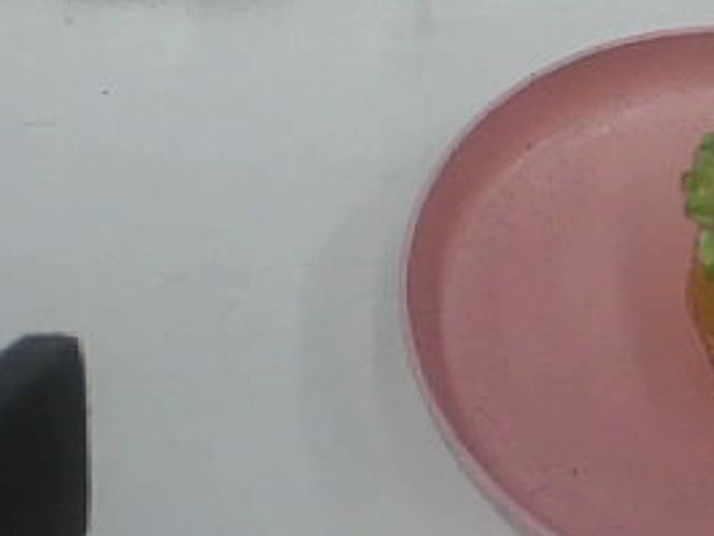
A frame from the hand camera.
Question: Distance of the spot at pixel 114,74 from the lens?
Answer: approximately 20.0 inches

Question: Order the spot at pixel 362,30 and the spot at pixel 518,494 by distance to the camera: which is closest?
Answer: the spot at pixel 518,494

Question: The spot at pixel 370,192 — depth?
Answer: approximately 18.0 inches

